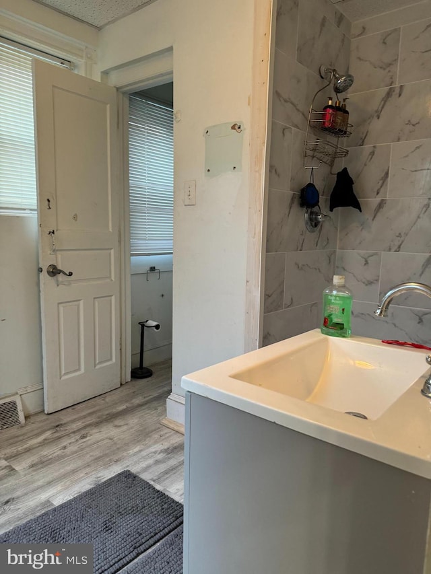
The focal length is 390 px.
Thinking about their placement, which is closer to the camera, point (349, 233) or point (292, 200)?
point (292, 200)

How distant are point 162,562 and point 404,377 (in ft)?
3.54

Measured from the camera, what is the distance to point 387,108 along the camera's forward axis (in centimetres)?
222

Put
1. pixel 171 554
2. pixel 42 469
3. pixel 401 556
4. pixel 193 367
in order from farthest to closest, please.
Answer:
pixel 193 367
pixel 42 469
pixel 171 554
pixel 401 556

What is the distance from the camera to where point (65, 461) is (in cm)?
201

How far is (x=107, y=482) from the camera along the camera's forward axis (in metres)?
1.85

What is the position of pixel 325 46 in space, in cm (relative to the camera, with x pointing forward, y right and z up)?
(211, 59, 129)

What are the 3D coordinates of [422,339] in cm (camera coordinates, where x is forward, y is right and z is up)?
(220, 116, -29)

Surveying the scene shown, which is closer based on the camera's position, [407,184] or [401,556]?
[401,556]

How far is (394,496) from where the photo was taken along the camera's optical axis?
0.64m

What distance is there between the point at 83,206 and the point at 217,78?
117 centimetres

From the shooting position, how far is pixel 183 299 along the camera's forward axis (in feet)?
7.59

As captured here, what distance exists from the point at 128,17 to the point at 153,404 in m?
2.49

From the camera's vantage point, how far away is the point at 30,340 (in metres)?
2.50

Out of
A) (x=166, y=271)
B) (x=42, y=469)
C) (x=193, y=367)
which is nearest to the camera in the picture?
(x=42, y=469)

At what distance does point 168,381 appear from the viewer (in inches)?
122

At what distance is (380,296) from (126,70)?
2.17m

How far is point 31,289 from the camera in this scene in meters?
2.47

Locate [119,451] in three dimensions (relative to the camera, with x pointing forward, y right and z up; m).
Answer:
(2.11, -0.52, -0.89)

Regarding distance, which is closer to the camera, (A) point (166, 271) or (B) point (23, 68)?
(B) point (23, 68)

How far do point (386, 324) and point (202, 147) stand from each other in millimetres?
1477

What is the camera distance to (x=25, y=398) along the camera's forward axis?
2475 mm

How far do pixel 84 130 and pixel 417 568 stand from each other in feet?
8.72
